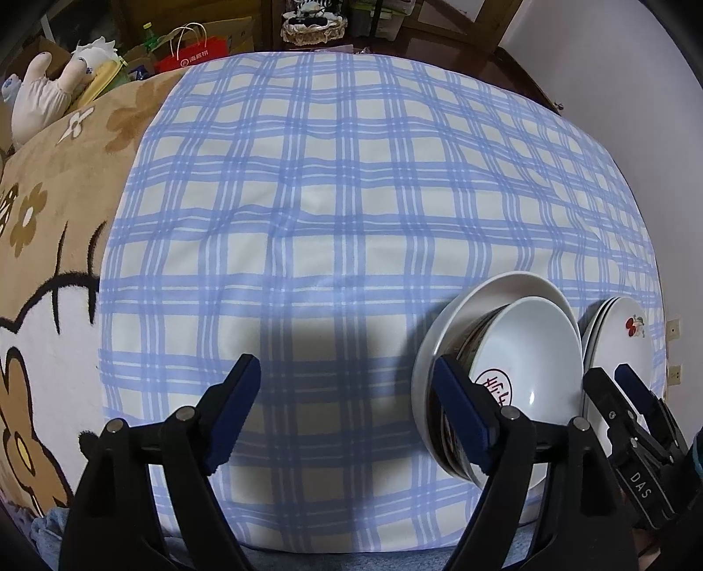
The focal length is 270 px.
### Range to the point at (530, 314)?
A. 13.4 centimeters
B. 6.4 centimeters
A.

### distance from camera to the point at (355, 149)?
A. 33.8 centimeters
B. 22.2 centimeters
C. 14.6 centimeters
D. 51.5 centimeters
B.

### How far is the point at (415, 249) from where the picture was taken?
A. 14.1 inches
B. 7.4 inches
B.

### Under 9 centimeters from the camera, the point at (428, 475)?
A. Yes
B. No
B.

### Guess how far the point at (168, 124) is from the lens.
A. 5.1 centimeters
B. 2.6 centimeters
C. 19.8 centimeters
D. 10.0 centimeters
C.

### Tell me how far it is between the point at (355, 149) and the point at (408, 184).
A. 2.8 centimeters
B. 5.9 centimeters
B.

